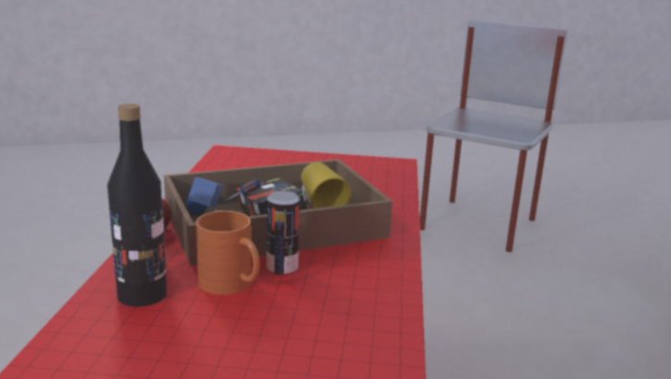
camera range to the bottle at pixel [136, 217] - 3 feet
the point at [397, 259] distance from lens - 4 feet
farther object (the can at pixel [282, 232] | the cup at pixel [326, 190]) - the cup
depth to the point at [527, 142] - 8 feet
